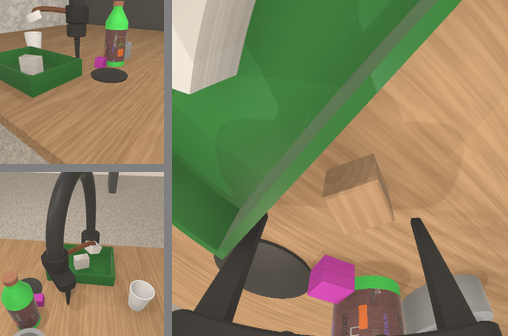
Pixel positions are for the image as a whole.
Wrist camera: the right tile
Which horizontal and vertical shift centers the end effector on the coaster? left 6.0 cm, down 8.2 cm
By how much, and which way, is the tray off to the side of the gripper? left 2.8 cm
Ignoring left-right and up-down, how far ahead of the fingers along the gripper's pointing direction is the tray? around 0.7 cm
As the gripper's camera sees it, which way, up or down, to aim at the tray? up
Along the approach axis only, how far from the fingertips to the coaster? around 0.8 cm
